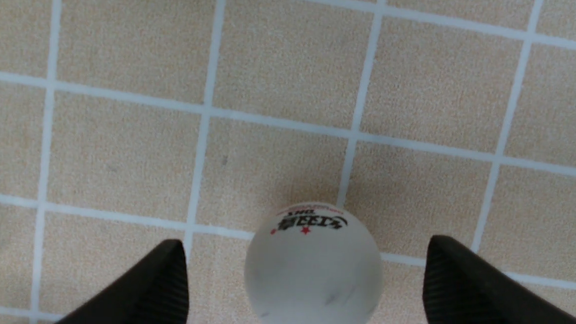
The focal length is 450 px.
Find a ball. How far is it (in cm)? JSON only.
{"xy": [313, 265], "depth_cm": 11.5}
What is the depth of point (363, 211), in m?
0.151
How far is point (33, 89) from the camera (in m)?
0.140
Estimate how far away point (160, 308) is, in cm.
9.7
